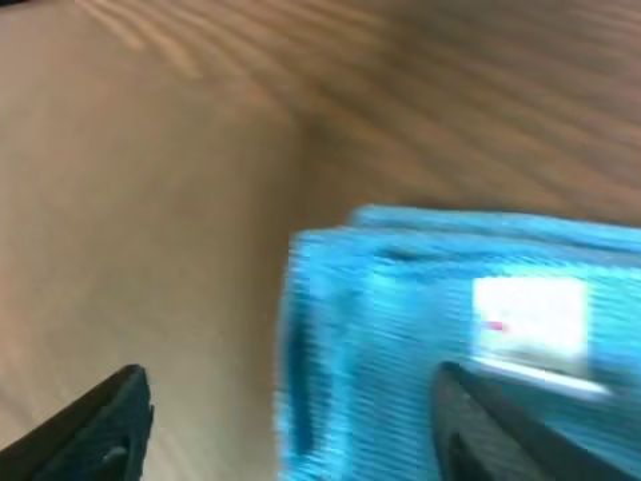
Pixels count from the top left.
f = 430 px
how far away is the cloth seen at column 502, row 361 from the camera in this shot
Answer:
0.101 meters
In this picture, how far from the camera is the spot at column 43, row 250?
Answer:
0.227 meters
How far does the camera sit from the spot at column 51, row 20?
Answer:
0.317 meters
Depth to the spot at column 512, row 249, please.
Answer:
0.107 meters
